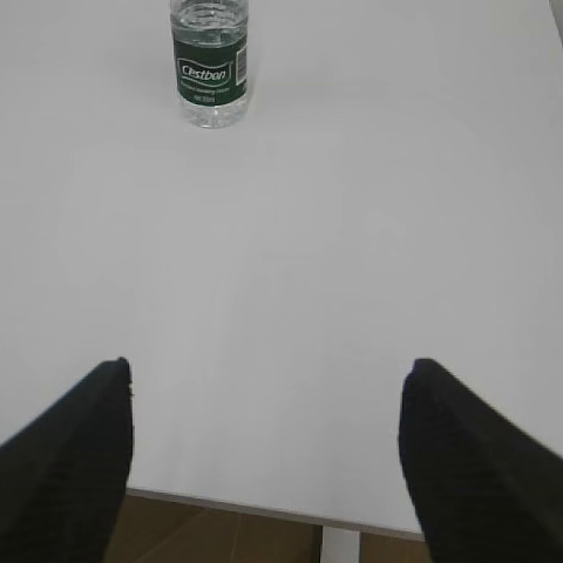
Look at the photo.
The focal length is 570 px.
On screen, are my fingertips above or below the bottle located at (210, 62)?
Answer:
below
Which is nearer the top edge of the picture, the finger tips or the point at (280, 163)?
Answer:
the point at (280, 163)
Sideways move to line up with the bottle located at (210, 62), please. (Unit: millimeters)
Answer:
34 mm to the left
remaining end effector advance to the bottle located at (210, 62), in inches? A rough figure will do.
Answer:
14 in
